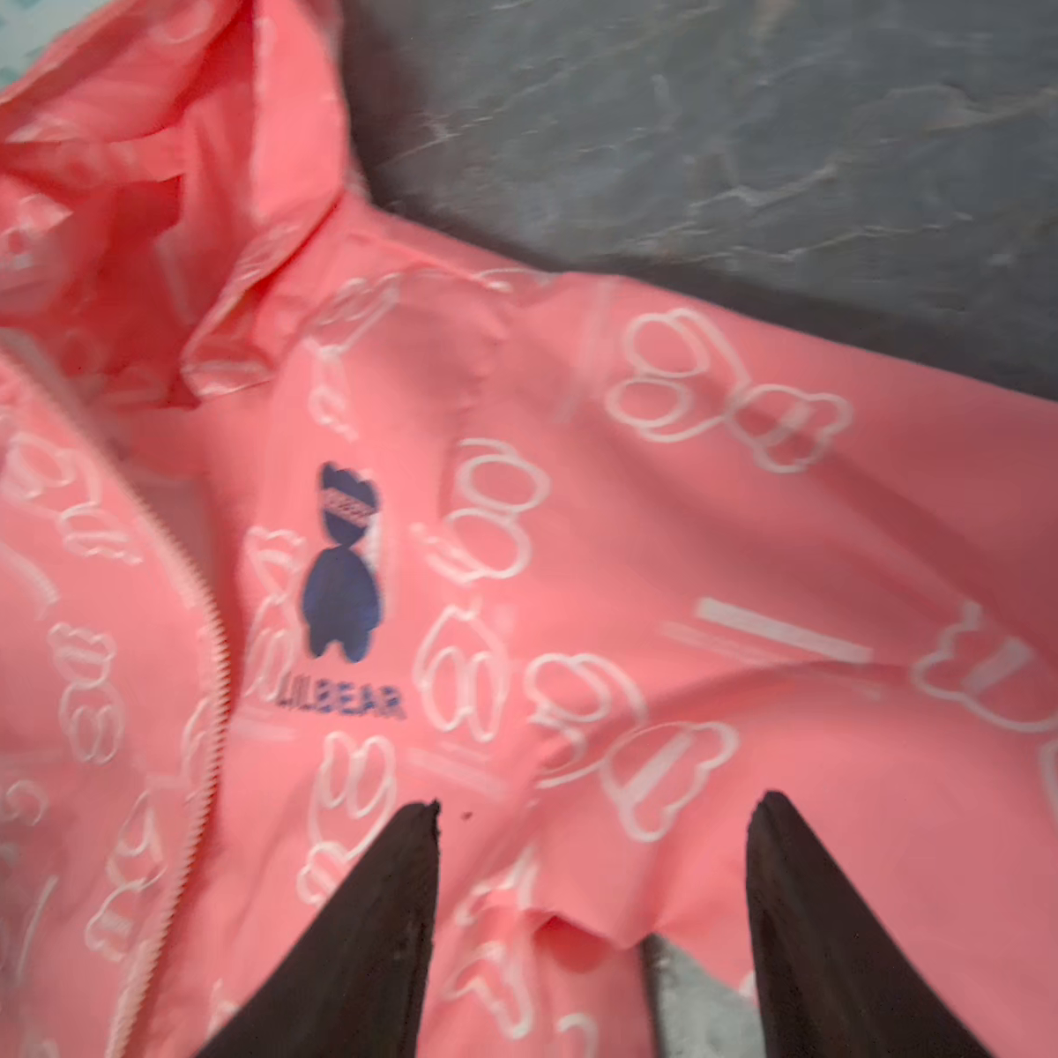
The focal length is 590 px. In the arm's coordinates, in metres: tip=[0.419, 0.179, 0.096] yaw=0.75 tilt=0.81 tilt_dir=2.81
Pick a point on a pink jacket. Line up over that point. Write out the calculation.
Pink jacket: pixel (365, 519)
Spot straight below the gripper: (695, 785)
Offset right in the picture: about -0.117 m
Offset up in the picture: about 0.074 m
Picture right, in the arm's axes = (cos(yaw), sin(yaw)) = (cos(0.75), sin(0.75)) = (0.732, 0.682)
Picture up, in the arm's axes = (-sin(yaw), cos(yaw)) = (-0.682, 0.732)
Move = offset right * picture right + offset up * picture up = -0.117 * (0.732, 0.682) + 0.074 * (-0.682, 0.732) = (-0.136, -0.026) m
Target = tip + move = (0.419, 0.179) + (-0.136, -0.026) = (0.283, 0.153) m
Length of the move = sqrt((-0.136)^2 + (-0.026)^2) = 0.138 m
Lined up before moving (within 0.02 m)? 0.138 >= 0.02, so no
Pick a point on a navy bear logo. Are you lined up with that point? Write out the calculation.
Navy bear logo: pixel (342, 597)
Spot straight below the gripper: (695, 785)
Offset right in the picture: about -0.134 m
Offset up in the picture: about 0.050 m
Picture right, in the arm's axes = (cos(yaw), sin(yaw)) = (cos(0.75), sin(0.75)) = (0.732, 0.682)
Picture up, in the arm's axes = (-sin(yaw), cos(yaw)) = (-0.682, 0.732)
Move = offset right * picture right + offset up * picture up = -0.134 * (0.732, 0.682) + 0.050 * (-0.682, 0.732) = (-0.132, -0.055) m
Target = tip + move = (0.419, 0.179) + (-0.132, -0.055) = (0.287, 0.124) m
Length of the move = sqrt((-0.132)^2 + (-0.055)^2) = 0.143 m
Lined up (within 0.02 m)? 0.143 >= 0.02, so no
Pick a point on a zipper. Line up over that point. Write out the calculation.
Zipper: pixel (195, 589)
Spot straight below the gripper: (695, 785)
Offset right in the picture: about -0.226 m
Offset up in the picture: about 0.056 m
Picture right, in the arm's axes = (cos(yaw), sin(yaw)) = (cos(0.75), sin(0.75)) = (0.732, 0.682)
Picture up, in the arm's axes = (-sin(yaw), cos(yaw)) = (-0.682, 0.732)
Move = offset right * picture right + offset up * picture up = -0.226 * (0.732, 0.682) + 0.056 * (-0.682, 0.732) = (-0.204, -0.113) m
Target = tip + move = (0.419, 0.179) + (-0.204, -0.113) = (0.215, 0.066) m
Length of the move = sqrt((-0.204)^2 + (-0.113)^2) = 0.233 m
Lined up before moving (within 0.02 m)? 0.233 >= 0.02, so no
